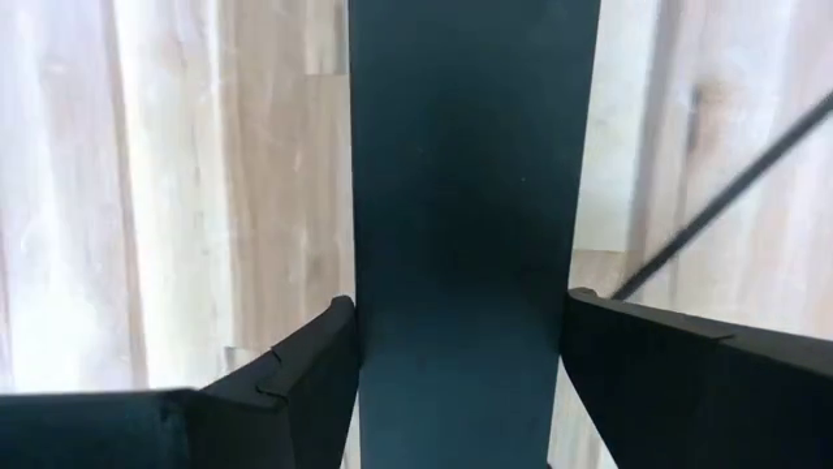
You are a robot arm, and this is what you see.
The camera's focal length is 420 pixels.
**Question:** wrist camera: gripper needs up or down to point at the lifted cover strip located at (471,196)?
**Answer:** up

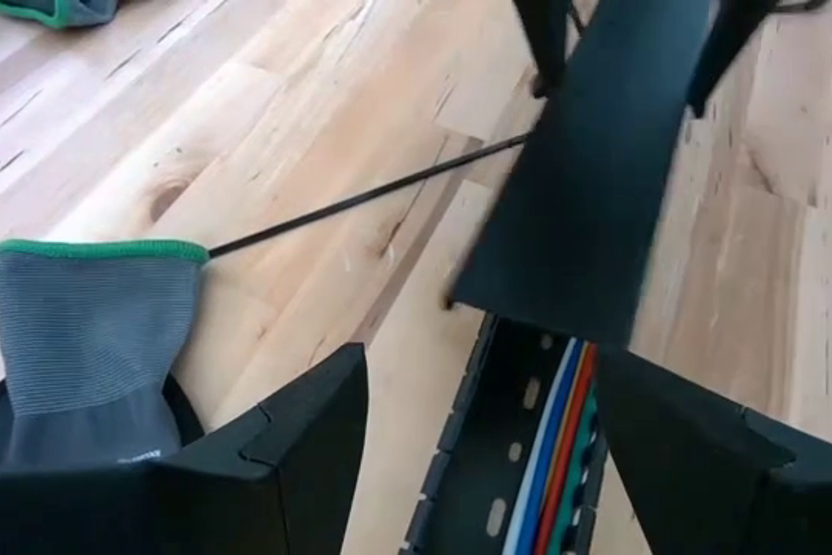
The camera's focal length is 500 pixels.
**Question:** wrist camera: gripper needs up or down to point at the slotted channel located at (476,486)?
**Answer:** down

